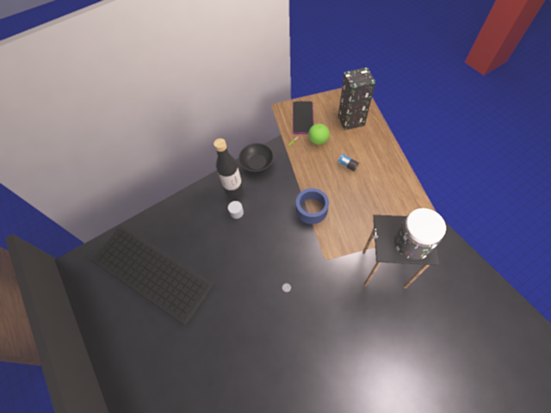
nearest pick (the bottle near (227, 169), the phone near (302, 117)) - The bottle
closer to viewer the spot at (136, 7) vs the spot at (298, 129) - The spot at (136, 7)
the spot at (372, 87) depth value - 105.4 centimeters
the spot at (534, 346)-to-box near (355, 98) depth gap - 23.3 centimeters
